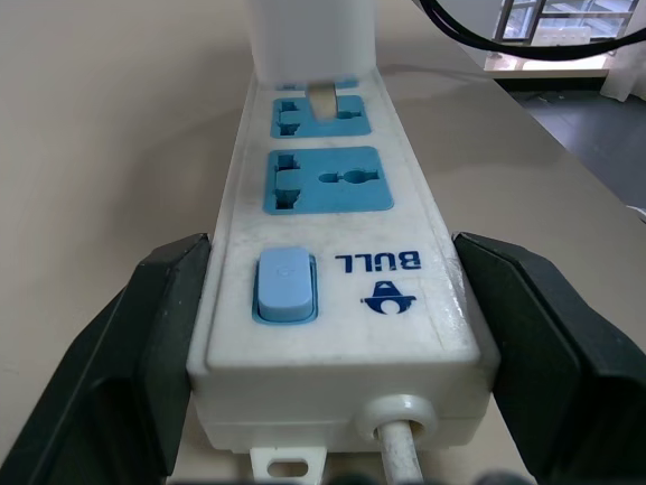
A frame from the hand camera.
I'm about to grab the blue rocker switch. How wide is it?
Answer:
Somewhere near 11 mm.
Need depth of the blue rocker switch from the camera.
Answer:
Maybe 85 mm.
